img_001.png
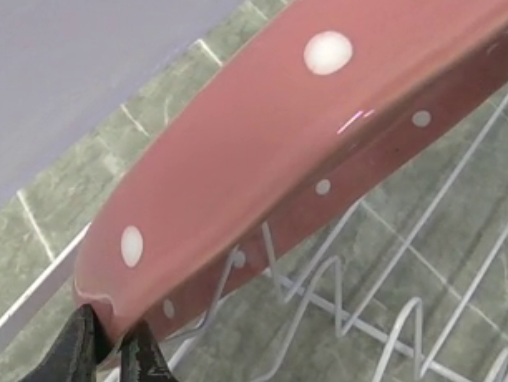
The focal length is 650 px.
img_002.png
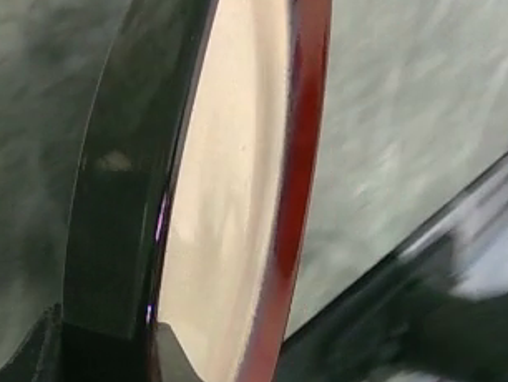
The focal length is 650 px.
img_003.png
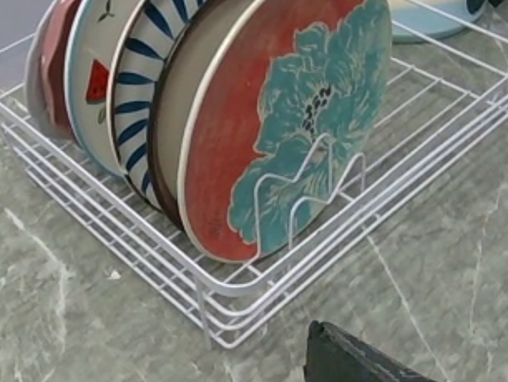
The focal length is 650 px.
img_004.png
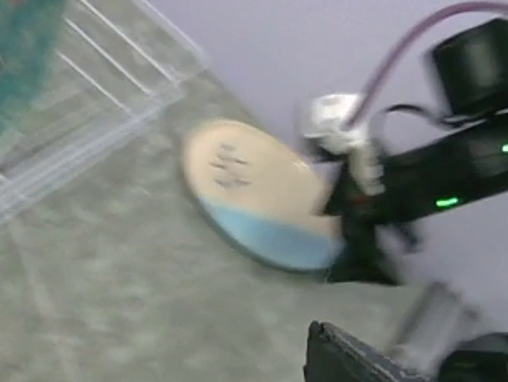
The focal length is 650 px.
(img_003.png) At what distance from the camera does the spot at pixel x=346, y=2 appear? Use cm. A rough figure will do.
46
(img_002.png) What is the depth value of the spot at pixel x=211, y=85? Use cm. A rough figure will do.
21
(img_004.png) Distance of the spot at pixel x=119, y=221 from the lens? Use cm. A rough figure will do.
58
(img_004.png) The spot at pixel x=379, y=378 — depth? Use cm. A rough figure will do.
11
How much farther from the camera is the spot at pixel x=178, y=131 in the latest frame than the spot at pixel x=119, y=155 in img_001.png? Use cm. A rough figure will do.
37
